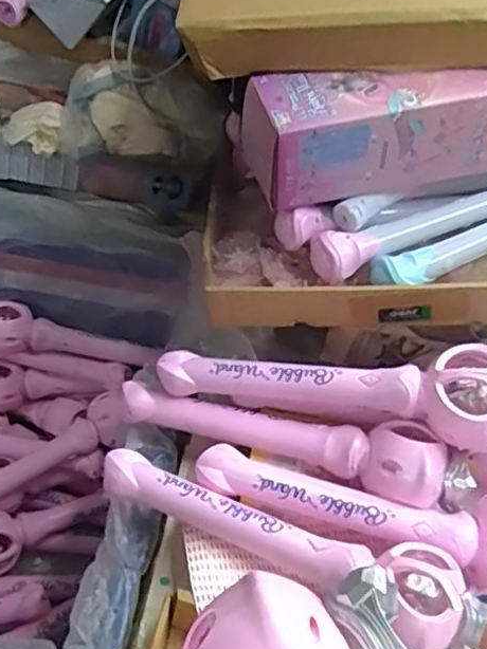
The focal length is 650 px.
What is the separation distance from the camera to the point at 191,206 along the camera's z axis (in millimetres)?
1093

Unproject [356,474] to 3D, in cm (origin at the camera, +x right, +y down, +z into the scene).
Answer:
(10.9, 14.8, 65.8)

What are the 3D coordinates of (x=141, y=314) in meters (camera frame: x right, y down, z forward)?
(-0.160, -0.015, 1.003)

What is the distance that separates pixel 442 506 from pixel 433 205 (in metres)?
0.32

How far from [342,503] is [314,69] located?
1.425 ft

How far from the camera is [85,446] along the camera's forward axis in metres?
0.98

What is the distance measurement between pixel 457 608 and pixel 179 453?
0.33 m

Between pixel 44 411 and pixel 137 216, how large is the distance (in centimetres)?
36.5

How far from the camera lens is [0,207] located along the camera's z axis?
0.94 meters

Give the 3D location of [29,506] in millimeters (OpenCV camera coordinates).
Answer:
(-345, 293, 1014)

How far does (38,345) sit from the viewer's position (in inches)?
39.56

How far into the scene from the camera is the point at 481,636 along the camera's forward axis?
1.799ft

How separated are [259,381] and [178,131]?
42.9 centimetres

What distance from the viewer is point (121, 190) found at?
1.07m

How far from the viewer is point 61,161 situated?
3.329ft

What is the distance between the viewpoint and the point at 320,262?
69.2 cm

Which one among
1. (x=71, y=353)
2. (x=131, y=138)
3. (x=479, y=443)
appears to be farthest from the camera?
(x=71, y=353)

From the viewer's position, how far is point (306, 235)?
0.71 m

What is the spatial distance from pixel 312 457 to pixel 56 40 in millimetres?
687

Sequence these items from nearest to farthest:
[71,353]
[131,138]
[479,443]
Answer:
[479,443]
[131,138]
[71,353]

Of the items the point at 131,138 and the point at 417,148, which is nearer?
the point at 417,148

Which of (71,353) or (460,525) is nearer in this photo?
(460,525)

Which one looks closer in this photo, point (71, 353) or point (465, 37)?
point (465, 37)
